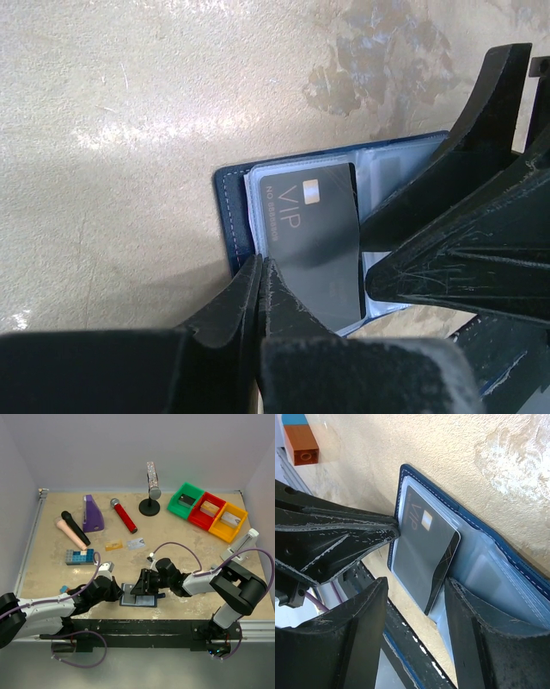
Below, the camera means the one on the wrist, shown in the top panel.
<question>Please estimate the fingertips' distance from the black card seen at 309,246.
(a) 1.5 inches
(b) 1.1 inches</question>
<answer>b</answer>
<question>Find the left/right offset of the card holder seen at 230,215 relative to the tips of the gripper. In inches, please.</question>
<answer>0.5 inches to the left</answer>
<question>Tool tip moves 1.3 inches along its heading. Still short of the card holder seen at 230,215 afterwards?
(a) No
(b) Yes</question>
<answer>a</answer>
